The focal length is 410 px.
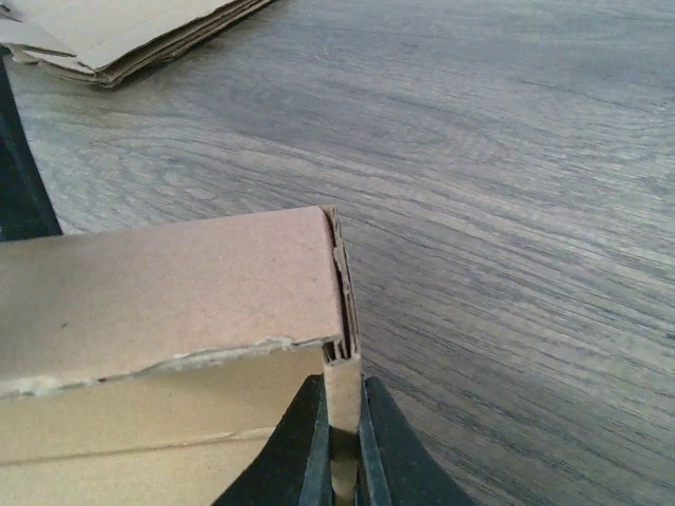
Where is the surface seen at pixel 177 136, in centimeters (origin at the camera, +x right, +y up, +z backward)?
(-10.8, 8.0, -28.1)

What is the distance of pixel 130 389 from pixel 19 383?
62 mm

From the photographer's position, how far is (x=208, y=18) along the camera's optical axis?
35.1 cm

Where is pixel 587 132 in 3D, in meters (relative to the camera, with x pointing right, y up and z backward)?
(0.136, 0.065, -0.219)

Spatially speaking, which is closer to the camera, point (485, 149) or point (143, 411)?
point (143, 411)

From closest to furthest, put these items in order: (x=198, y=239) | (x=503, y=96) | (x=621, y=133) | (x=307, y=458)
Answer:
(x=307, y=458), (x=198, y=239), (x=621, y=133), (x=503, y=96)

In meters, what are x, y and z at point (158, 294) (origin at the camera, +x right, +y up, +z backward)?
(-0.036, -0.008, -0.084)

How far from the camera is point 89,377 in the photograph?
70 mm

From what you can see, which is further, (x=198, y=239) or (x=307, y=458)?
(x=198, y=239)

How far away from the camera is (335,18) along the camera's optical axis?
345 mm

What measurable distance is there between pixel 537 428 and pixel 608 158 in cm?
14.4

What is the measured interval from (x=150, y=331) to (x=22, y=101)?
388 mm

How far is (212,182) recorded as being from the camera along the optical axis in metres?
0.25

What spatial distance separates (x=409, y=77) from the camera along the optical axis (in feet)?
0.91

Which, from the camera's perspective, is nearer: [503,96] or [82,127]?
[503,96]

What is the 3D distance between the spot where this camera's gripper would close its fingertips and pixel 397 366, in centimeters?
7.2

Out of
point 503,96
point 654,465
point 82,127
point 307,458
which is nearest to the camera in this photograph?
point 307,458

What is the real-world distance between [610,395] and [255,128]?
238 millimetres

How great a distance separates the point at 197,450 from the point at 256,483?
0.10 m

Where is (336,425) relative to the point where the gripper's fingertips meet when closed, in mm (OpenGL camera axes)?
(-1, 2, 18)

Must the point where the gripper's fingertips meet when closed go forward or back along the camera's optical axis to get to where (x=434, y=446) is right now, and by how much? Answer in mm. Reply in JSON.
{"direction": "forward", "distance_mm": 49}

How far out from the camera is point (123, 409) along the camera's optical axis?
0.13 metres

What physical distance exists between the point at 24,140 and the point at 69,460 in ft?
0.35

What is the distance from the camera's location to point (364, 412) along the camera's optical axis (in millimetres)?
77

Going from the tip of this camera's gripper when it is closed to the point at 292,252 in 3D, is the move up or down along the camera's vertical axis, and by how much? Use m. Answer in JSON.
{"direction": "up", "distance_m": 0.035}

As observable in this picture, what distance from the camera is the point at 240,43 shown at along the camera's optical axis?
34.7cm

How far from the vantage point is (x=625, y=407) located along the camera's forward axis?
0.14m
